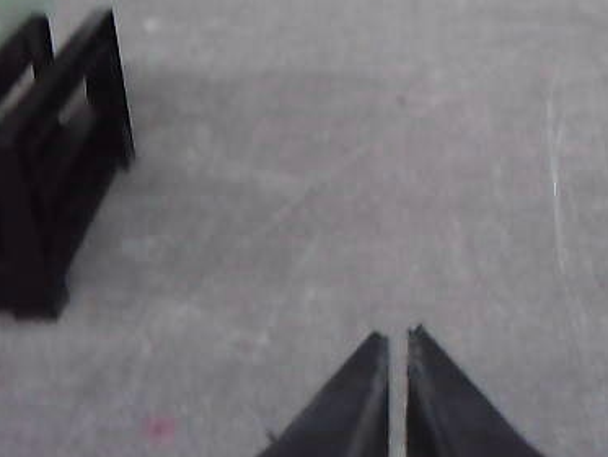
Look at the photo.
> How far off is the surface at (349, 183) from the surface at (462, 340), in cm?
11.7 cm
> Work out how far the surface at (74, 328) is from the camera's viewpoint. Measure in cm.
29.6 cm
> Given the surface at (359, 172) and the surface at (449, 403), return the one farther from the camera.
The surface at (359, 172)
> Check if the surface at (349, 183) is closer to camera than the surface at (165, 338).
No
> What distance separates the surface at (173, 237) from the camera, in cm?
34.0 cm
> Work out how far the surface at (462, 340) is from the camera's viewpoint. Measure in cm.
28.7 cm
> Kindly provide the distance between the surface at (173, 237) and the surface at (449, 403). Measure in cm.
25.7 cm
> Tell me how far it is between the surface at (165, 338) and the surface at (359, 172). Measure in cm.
14.2 cm
